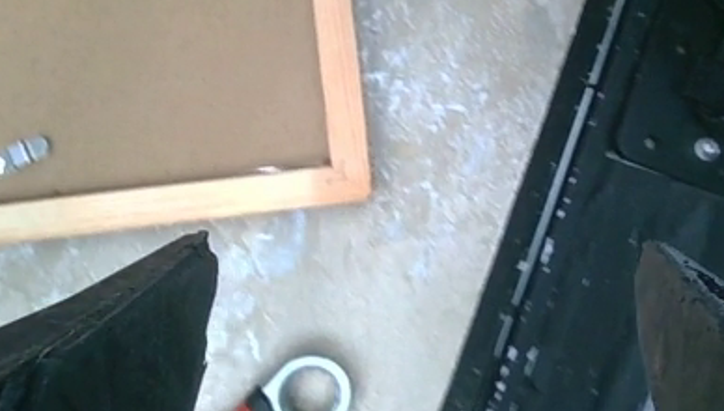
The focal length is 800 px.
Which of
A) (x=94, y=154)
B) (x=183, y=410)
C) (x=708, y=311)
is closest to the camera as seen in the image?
(x=708, y=311)

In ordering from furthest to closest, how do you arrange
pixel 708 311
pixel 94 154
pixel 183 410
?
pixel 94 154
pixel 183 410
pixel 708 311

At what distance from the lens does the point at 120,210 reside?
31.2 centimetres

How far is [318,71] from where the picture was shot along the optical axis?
1.016 ft

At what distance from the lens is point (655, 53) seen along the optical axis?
307 mm

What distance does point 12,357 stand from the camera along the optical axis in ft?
0.31

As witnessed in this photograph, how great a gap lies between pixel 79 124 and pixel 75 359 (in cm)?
22.6

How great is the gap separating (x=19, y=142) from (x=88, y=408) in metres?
0.23

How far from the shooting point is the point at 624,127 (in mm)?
309

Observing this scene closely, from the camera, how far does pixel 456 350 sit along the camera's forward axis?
319mm

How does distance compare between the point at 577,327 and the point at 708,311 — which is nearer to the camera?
the point at 708,311

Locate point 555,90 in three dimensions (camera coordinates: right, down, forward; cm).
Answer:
(7.7, -4.6, 31.1)

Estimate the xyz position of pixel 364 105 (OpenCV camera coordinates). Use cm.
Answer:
(0.2, -3.9, 31.0)

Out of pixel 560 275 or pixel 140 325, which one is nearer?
pixel 140 325

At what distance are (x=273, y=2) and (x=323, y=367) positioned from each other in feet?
0.45

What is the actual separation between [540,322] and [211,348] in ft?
0.42

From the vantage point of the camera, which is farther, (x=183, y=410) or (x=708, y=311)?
(x=183, y=410)

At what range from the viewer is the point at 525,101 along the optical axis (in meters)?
0.31

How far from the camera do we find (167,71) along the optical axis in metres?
0.31

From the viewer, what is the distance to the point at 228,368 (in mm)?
320

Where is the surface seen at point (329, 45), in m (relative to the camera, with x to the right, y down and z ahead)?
(-0.012, -0.061, 0.306)

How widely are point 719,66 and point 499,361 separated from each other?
0.15 metres

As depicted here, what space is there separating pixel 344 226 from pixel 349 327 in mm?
39
